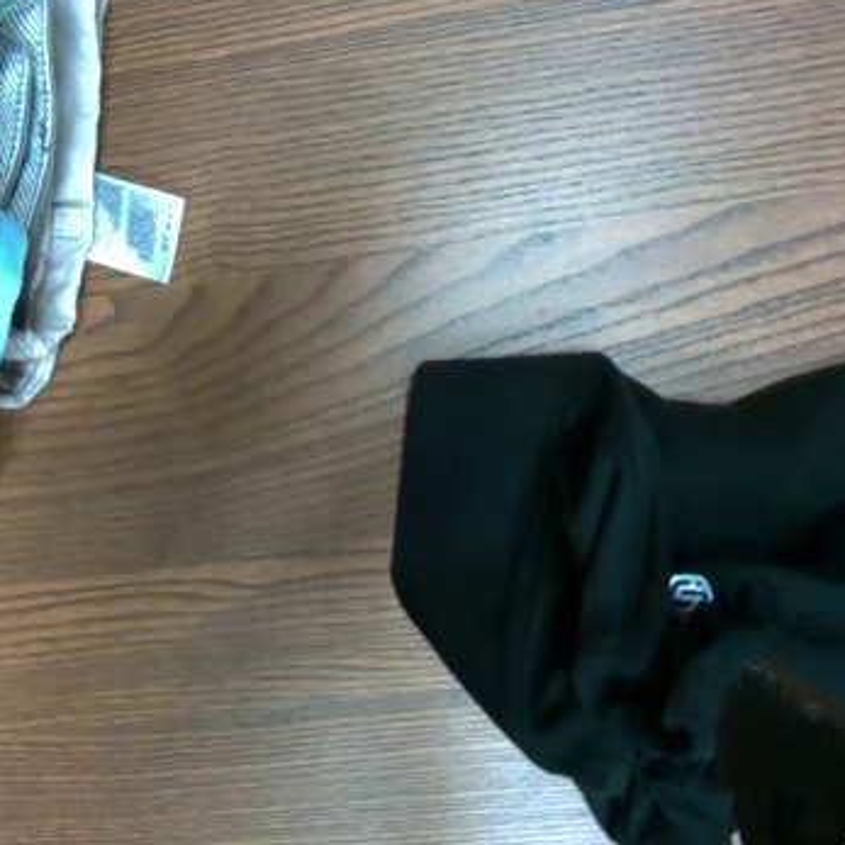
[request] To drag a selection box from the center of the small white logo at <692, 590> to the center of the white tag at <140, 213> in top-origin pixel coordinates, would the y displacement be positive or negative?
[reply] negative
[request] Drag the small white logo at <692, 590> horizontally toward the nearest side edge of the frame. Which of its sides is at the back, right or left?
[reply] left
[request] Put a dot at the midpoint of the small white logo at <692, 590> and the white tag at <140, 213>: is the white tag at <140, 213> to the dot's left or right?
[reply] left
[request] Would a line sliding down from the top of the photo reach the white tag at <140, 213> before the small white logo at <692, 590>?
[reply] yes
